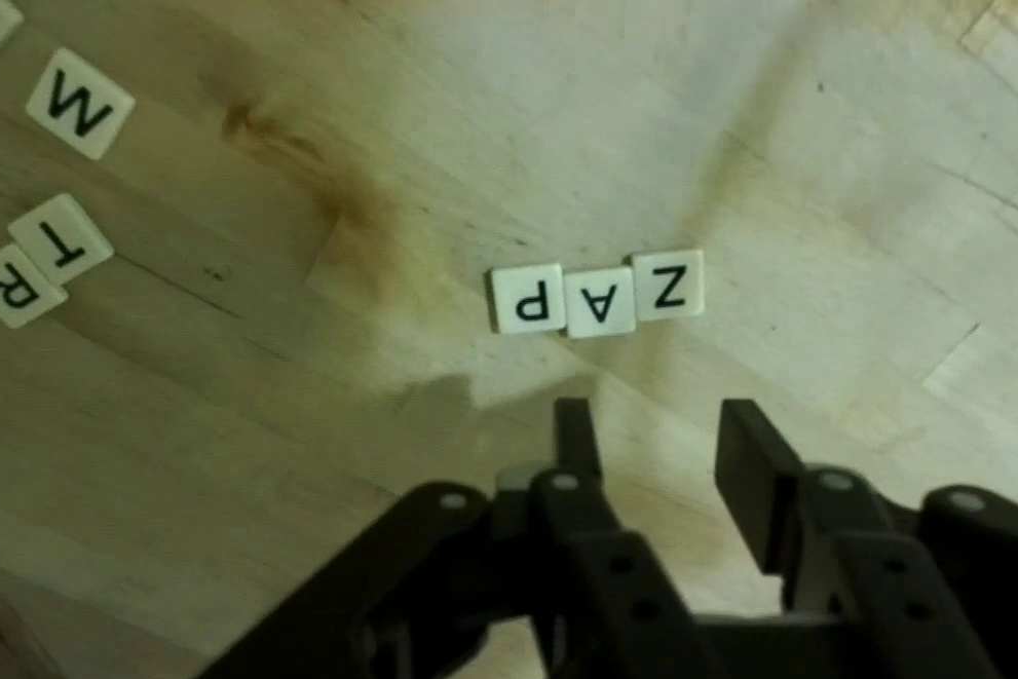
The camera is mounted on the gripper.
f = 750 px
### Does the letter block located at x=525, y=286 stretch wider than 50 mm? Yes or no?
no

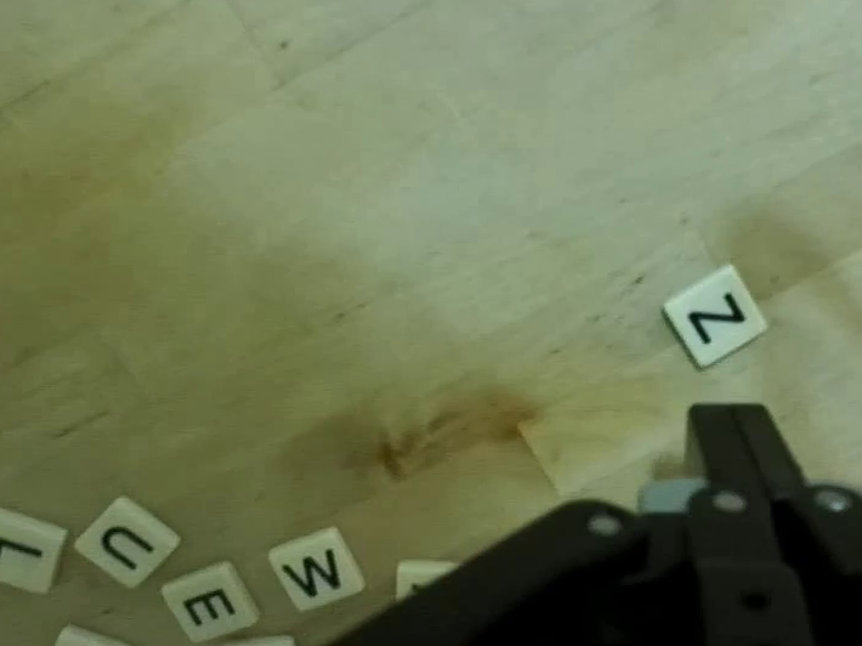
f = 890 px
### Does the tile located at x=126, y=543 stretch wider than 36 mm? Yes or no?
no

